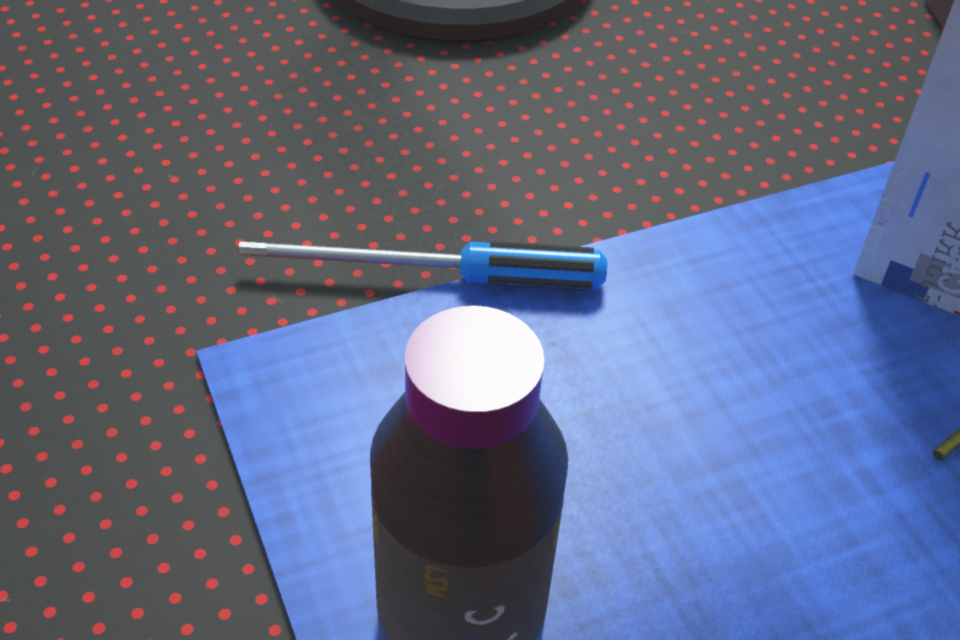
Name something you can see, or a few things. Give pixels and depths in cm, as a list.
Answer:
- screwdriver (473, 262): 43.0 cm

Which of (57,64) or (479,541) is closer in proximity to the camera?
(479,541)

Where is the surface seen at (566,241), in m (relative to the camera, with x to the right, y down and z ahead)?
(0.033, -0.030, 0.462)

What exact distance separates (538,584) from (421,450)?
0.190ft

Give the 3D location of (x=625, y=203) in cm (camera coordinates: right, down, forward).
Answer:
(5.7, -4.6, 47.8)

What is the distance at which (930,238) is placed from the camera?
0.423 m

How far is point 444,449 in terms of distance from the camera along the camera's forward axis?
265 mm

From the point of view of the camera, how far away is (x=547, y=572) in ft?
1.005

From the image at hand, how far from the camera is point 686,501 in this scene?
0.380m

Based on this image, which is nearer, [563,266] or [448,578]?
[448,578]

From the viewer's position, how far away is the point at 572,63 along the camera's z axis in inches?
21.26

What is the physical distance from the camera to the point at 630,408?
0.404 metres

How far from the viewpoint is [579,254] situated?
43.2cm

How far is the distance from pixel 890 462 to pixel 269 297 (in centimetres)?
21.9

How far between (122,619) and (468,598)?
0.381 ft

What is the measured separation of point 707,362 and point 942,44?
12.6 cm

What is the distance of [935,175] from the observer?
16.00 inches

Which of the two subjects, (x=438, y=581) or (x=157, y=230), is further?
(x=157, y=230)
